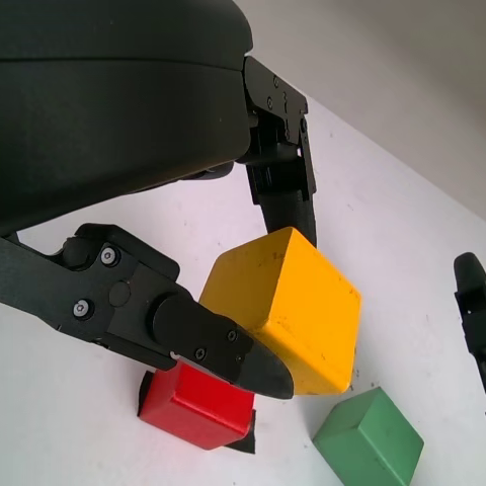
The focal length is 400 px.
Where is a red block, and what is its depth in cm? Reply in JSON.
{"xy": [189, 404], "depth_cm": 19.7}
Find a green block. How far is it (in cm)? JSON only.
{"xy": [368, 440], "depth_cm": 24.4}
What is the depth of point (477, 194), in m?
0.66
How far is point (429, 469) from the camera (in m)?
0.32
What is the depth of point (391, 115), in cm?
56.2
